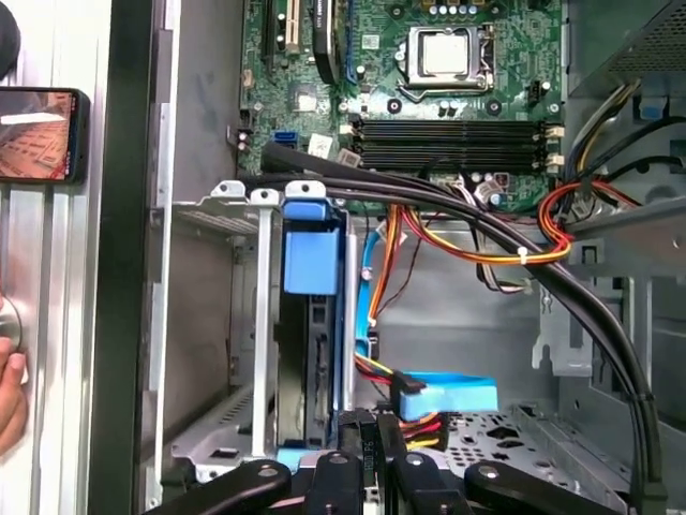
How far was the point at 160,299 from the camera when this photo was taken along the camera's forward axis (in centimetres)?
17.5

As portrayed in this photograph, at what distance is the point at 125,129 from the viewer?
17.1 centimetres

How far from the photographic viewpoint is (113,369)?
16.8 centimetres

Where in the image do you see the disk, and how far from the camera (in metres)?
(312, 355), 0.184 metres

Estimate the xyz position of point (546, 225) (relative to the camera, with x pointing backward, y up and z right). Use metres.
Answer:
(-0.274, 0.024, 0.132)

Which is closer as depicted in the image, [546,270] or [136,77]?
[136,77]

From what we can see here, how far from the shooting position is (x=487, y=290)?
12.94 inches

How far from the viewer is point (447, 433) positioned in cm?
18.7

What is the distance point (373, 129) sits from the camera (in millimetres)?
317

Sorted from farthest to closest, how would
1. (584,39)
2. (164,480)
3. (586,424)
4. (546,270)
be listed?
(584,39) → (586,424) → (546,270) → (164,480)

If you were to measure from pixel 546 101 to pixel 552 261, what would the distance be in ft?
0.49

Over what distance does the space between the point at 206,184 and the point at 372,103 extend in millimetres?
141

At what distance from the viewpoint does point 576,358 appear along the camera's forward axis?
266 mm

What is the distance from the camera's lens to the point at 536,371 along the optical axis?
0.32 meters

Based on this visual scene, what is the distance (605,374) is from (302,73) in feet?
1.06

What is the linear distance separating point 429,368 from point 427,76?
22.2 centimetres

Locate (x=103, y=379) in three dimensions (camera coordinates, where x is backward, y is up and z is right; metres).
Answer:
(-0.168, -0.046, -0.096)

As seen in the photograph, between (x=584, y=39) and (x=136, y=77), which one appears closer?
(x=136, y=77)
